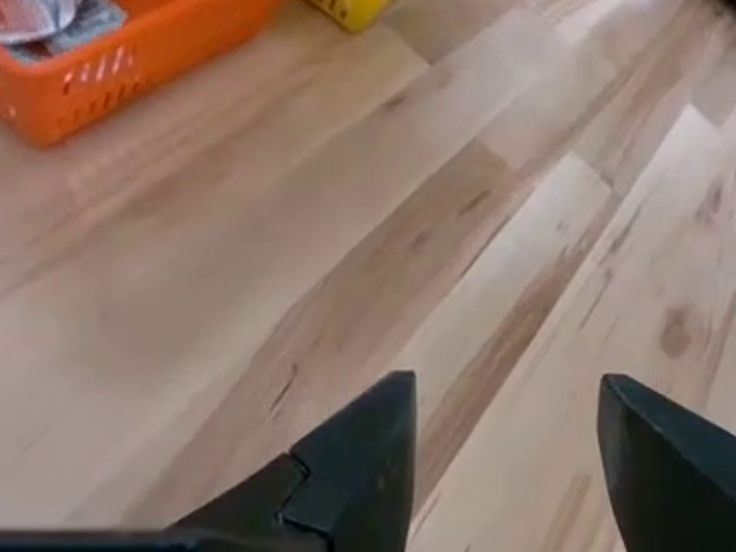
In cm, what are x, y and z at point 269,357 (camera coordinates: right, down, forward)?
(-3.6, 3.0, 24.7)

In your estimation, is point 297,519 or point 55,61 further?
point 55,61

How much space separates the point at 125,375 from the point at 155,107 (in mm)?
118

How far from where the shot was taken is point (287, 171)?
29.2cm

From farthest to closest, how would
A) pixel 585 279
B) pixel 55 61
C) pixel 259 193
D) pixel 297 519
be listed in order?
pixel 585 279 → pixel 259 193 → pixel 55 61 → pixel 297 519

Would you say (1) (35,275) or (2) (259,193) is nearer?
(1) (35,275)

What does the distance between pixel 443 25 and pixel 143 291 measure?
9.55 inches

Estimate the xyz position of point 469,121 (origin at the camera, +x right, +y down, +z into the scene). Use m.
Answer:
(0.056, -0.084, 0.352)

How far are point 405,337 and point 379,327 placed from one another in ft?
0.039

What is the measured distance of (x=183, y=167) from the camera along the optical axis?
10.78 inches

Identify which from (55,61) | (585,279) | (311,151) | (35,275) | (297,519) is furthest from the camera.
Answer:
(585,279)

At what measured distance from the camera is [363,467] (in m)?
0.071

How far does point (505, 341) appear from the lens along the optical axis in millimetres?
291

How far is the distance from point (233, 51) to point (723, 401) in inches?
11.96

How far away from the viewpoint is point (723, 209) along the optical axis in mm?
407

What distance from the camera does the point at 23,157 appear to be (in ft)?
0.826

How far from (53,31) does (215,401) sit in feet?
0.522

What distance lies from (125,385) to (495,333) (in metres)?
0.153

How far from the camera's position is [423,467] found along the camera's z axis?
0.813ft

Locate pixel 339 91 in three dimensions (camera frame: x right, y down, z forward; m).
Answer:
(-0.013, -0.091, 0.327)

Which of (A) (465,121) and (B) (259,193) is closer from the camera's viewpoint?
(B) (259,193)

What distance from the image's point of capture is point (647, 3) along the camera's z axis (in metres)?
0.502

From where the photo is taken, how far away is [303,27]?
13.32 inches
